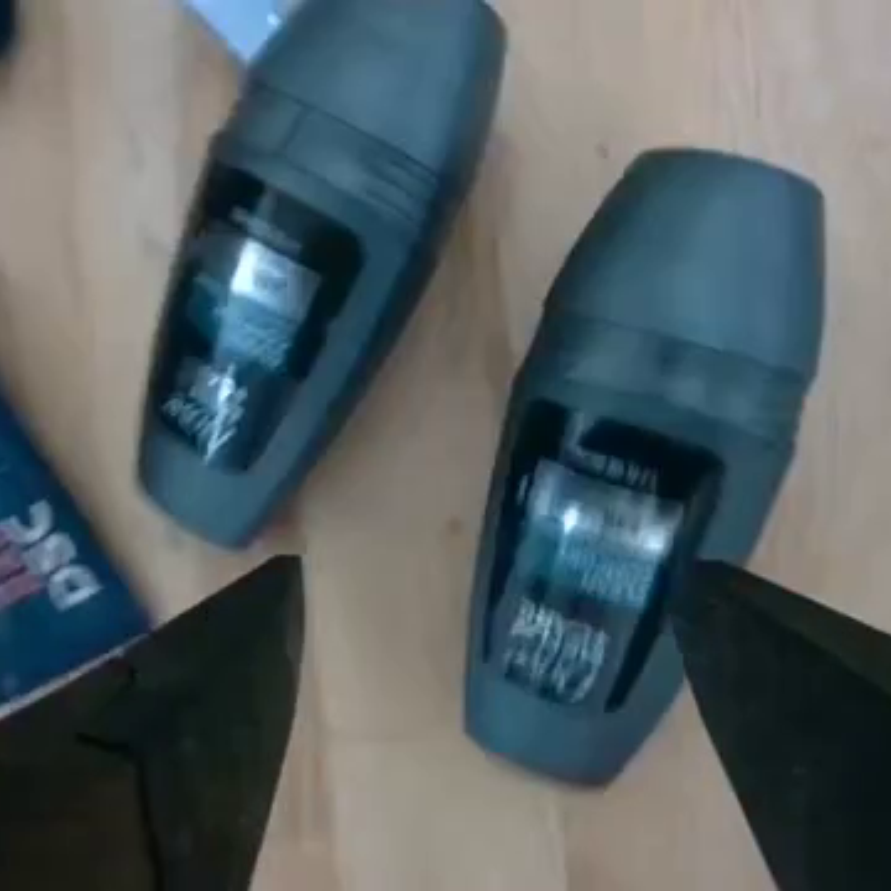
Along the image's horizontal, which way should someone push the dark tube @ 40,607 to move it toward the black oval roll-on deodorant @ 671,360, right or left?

Right

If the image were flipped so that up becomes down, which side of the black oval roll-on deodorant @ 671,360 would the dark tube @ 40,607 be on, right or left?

Left

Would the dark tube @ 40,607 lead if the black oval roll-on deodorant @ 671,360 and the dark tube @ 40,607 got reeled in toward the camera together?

No

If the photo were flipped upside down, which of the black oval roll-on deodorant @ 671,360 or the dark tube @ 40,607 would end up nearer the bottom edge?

The black oval roll-on deodorant

